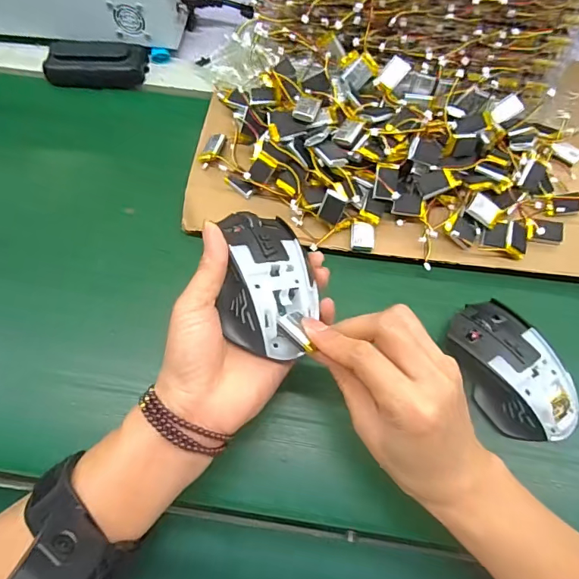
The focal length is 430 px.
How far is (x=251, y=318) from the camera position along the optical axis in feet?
0.907

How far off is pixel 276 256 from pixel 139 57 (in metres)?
0.341

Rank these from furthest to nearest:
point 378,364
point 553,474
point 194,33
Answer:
point 194,33
point 553,474
point 378,364

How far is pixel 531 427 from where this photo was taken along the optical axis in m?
0.330

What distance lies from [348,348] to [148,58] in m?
0.439

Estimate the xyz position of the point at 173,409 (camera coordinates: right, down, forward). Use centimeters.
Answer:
(-6.9, 7.1, 25.8)

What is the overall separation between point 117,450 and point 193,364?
0.068 meters

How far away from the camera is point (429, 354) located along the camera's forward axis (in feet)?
0.791

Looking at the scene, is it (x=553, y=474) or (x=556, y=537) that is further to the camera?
(x=553, y=474)

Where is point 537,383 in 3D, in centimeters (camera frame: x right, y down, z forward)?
(18.7, 7.1, 32.8)

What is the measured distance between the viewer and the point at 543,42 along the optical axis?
403 millimetres

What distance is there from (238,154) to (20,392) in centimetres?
46.7

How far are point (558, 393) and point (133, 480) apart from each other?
0.306 m

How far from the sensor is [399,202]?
0.391 m

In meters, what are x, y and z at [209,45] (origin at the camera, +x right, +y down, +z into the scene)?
(-0.095, -0.289, 0.504)

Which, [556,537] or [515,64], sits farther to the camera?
[515,64]

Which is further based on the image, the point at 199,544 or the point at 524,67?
the point at 524,67

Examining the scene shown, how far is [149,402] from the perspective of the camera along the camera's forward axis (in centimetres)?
26.5

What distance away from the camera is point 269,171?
393 mm

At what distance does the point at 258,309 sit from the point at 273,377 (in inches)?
1.92

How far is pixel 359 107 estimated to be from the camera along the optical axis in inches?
15.79

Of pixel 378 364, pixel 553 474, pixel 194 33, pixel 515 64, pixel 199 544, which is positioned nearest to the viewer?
pixel 378 364

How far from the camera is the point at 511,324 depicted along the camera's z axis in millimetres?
353
